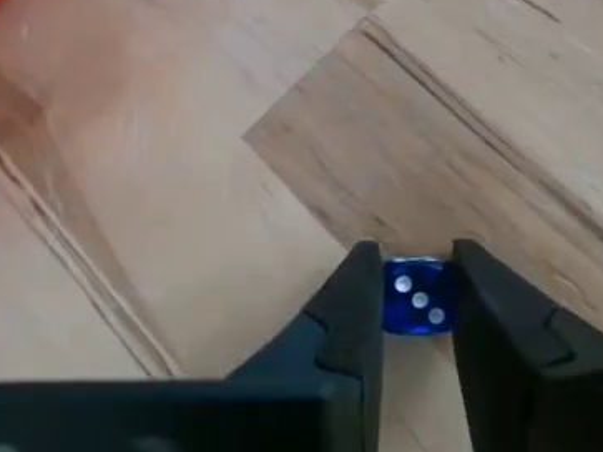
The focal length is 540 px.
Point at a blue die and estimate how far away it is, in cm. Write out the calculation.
Position in the image: (421, 276)
Edges: (420, 258), (420, 334)
Span in pixels = 334 − 258 = 76 px
Physical span ≈ 1.5 cm
Depth = focal length × physical span / span in pixels = 540 × 1.5 / 76 = 10.7 cm
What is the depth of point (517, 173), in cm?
11.0
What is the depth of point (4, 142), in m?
0.124
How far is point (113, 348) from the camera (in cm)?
11.7
